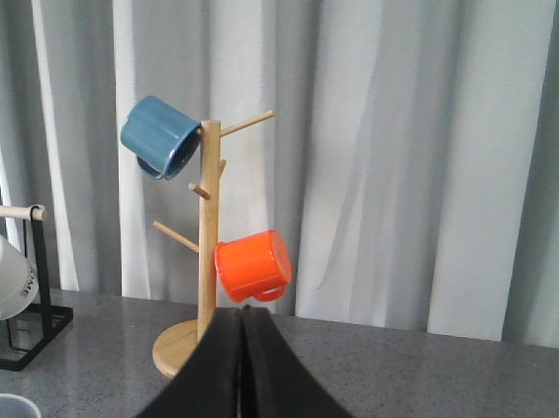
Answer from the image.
Does the left half of the photo contain less or more of the blue mug than the right half?
more
If the blue mug were pushed directly toward the centre of the photo, which way would it move in the image, right or left?
right
For the wooden mug tree to be deleted by the crop, which half of the frame should be trimmed off, left or right?
left
